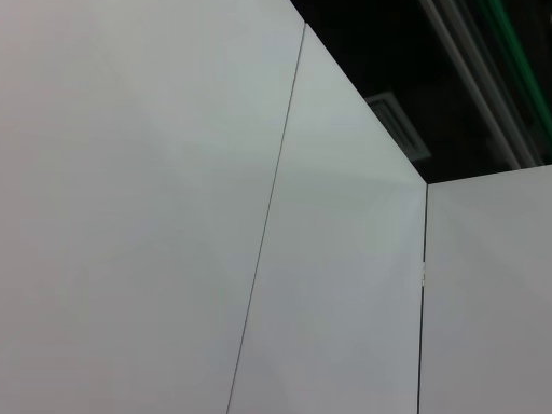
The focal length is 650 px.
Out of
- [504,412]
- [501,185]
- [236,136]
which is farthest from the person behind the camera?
[501,185]

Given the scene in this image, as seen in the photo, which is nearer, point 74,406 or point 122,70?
point 74,406

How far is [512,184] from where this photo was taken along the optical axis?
109.5cm

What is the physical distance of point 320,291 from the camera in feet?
2.504

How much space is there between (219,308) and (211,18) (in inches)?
11.81

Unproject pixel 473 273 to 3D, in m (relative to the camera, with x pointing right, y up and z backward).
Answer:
(0.311, -0.104, -1.031)

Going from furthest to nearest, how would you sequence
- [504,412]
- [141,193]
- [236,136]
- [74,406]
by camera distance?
1. [504,412]
2. [236,136]
3. [141,193]
4. [74,406]

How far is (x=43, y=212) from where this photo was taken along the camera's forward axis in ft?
1.487

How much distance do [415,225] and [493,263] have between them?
0.451 ft

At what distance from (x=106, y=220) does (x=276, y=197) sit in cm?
25.7

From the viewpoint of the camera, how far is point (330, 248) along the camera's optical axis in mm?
807

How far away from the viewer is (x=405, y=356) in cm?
94.3

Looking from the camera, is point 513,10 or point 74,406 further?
point 513,10

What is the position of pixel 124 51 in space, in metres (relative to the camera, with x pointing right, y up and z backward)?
(-0.127, 0.131, -0.555)

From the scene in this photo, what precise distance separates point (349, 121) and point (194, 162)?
392 millimetres

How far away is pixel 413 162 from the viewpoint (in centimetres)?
384.3

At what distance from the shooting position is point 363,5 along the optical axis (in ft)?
9.332

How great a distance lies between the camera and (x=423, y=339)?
1004mm

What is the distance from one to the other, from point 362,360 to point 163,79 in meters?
0.437

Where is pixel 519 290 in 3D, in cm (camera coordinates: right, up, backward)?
(36.3, -12.5, -97.9)

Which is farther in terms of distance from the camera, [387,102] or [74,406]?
[387,102]

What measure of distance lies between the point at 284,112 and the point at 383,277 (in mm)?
300

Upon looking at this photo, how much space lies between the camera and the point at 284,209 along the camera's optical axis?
2.395 feet
